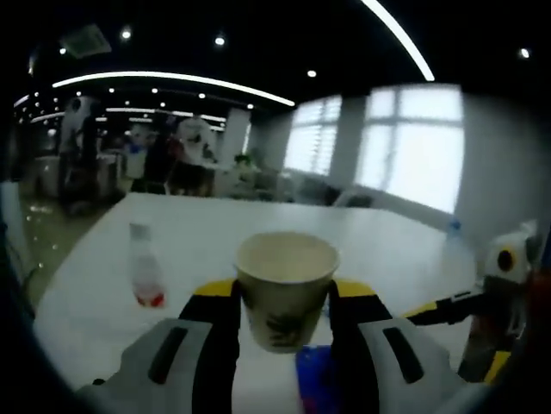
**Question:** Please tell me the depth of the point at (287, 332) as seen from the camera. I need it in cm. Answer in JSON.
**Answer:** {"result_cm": 9}

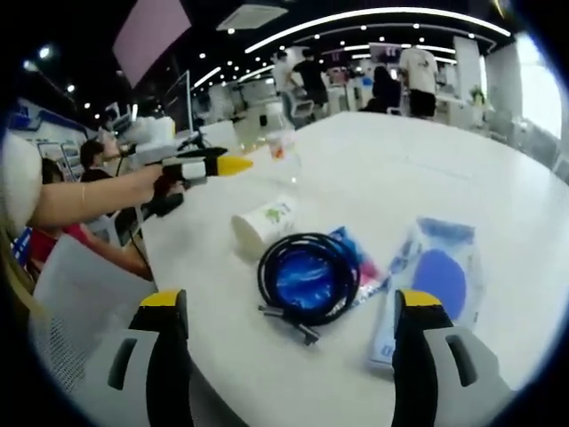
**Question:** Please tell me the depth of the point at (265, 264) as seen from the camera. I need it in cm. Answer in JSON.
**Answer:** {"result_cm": 20}

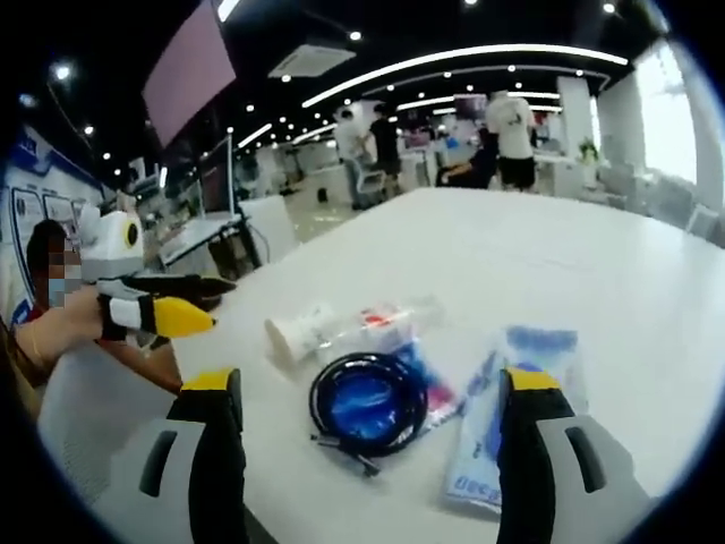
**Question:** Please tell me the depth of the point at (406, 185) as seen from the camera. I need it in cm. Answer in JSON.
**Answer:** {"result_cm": 351}

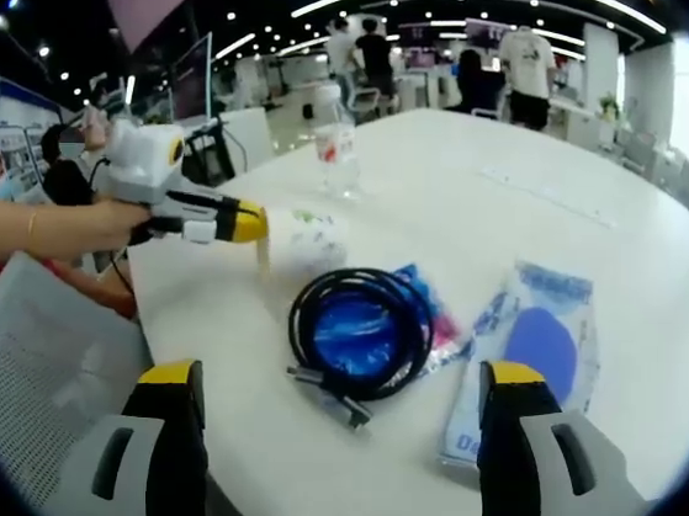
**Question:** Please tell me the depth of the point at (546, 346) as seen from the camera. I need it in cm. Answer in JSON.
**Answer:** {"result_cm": 16}

